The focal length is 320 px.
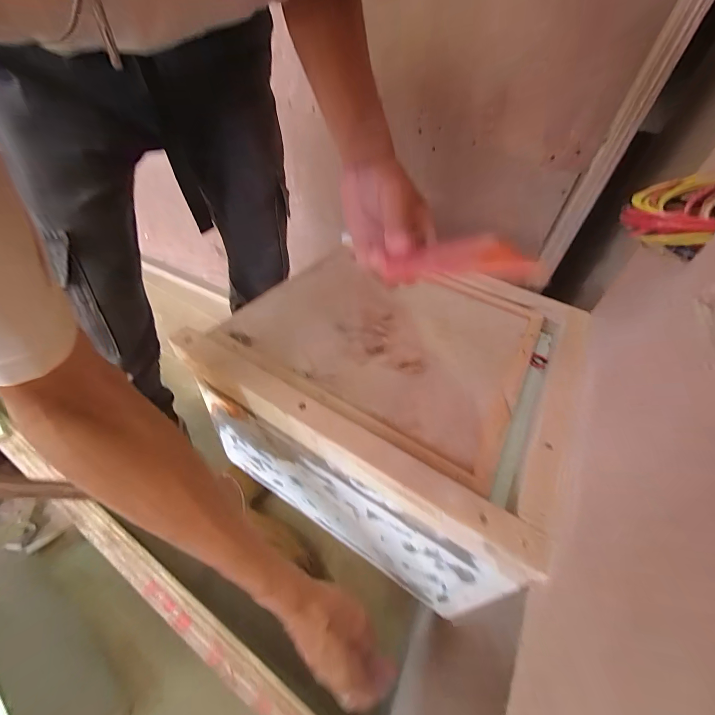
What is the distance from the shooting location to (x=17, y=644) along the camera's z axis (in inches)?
17.53

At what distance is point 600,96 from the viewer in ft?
1.58

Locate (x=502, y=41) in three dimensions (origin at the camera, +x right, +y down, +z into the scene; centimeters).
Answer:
(23.0, -50.1, 50.8)

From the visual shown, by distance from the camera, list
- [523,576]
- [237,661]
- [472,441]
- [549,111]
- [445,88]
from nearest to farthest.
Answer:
[523,576], [472,441], [237,661], [549,111], [445,88]

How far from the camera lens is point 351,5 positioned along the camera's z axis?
300 mm

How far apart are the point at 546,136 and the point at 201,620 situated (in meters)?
0.92

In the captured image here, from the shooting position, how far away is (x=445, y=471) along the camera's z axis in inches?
10.45

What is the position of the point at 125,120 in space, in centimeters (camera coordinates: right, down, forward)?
(-26.1, -26.7, 36.0)

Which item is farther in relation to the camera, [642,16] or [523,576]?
[642,16]

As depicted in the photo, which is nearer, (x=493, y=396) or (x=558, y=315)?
(x=493, y=396)

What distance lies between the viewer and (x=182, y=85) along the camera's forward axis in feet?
1.37

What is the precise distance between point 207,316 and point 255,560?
113.6 centimetres

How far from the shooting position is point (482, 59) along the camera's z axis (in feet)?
1.74

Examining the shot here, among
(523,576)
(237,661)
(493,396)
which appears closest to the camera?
(523,576)

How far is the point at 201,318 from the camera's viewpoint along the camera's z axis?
1.23m

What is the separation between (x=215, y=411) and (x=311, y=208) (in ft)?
1.89

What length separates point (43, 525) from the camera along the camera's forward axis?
67.9 cm

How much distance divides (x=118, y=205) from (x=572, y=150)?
0.70 metres

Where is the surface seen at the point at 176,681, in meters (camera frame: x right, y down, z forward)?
(-0.302, 0.539, 0.533)

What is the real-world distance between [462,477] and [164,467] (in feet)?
0.80

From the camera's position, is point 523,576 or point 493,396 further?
point 493,396

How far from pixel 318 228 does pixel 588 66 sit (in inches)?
21.63

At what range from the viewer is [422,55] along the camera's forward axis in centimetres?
56.7
